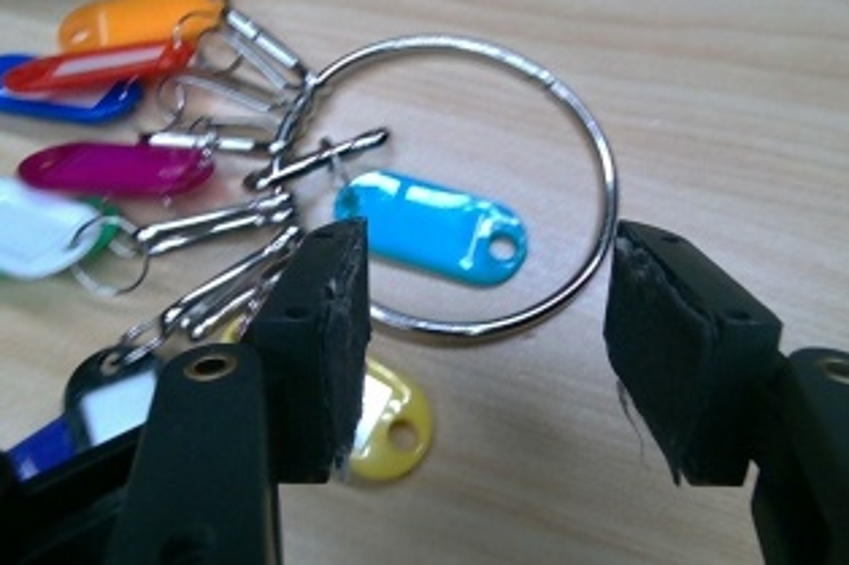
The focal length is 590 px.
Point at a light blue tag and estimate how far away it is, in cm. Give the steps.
Position in the image: (433, 228)
Endpoints: (339, 201), (526, 256)
Size in pixels = √((526 - 339)² + (256 - 201)²) = 195 px
True size ≈ 4.8 cm
Depth = focal length · true size / size in pixels = 590 · 4.8 / 195 = 14.5 cm
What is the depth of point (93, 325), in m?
0.134
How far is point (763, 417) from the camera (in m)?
0.071
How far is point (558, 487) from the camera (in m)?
0.122
